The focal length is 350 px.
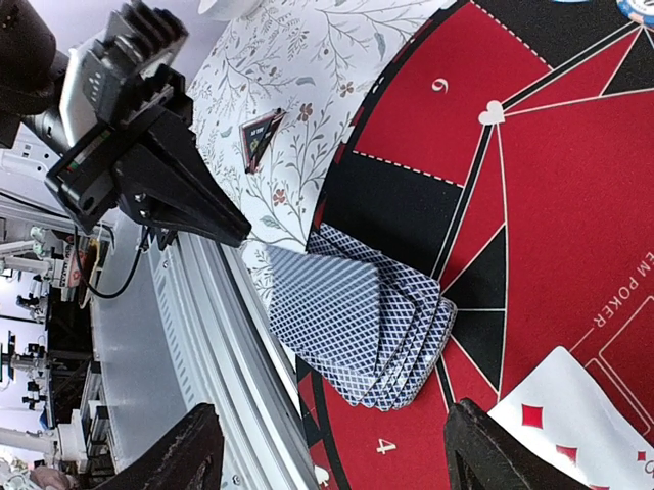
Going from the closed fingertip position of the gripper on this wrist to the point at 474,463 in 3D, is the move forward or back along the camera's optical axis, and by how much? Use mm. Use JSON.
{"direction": "back", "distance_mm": 21}

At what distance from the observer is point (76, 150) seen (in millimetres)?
141

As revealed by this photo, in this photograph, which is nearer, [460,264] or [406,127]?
[460,264]

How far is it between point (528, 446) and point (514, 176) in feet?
0.429

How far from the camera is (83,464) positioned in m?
0.641

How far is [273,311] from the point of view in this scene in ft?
0.713

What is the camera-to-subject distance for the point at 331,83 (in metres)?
0.270

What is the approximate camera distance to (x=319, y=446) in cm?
20.4

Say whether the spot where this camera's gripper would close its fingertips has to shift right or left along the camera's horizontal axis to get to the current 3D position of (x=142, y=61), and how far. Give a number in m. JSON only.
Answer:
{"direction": "left", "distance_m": 0.065}

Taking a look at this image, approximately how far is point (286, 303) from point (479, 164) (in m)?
0.136

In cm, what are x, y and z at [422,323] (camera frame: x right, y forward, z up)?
(4.4, 15.8, -3.8)

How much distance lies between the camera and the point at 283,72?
1.069 feet

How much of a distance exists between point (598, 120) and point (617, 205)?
0.144ft

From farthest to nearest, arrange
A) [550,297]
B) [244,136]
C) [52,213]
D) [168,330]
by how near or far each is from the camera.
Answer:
[52,213] → [168,330] → [244,136] → [550,297]

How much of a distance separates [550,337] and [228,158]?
1.108 feet

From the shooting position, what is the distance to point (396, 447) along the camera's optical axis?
169mm

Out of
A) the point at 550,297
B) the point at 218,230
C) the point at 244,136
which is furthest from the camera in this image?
the point at 244,136

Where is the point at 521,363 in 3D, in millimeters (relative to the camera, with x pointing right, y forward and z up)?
(89, 138, -56)

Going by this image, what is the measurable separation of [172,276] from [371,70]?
1.062 feet

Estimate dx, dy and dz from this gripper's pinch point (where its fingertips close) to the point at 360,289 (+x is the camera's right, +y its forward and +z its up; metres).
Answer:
(0.014, 0.074, 0.030)

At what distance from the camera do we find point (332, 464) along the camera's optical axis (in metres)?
0.193

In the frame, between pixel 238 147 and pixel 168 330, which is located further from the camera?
pixel 168 330

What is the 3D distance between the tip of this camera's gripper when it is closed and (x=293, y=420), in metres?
0.162

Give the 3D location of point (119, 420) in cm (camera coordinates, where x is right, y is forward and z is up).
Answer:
(-38.4, 50.2, -32.4)

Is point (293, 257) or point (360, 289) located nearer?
point (360, 289)

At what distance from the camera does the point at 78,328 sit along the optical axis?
117.62 inches
